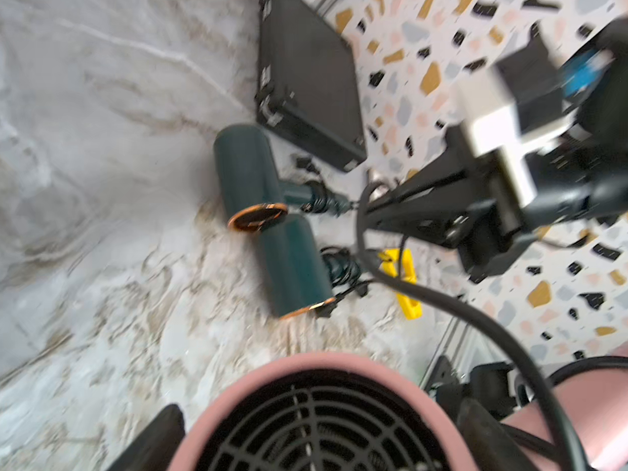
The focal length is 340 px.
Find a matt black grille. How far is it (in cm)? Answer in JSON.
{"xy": [322, 448], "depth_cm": 7.6}
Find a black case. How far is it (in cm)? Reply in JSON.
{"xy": [308, 106], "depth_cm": 52.5}
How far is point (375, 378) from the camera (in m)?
0.079
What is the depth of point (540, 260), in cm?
72.8
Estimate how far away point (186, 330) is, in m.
0.346
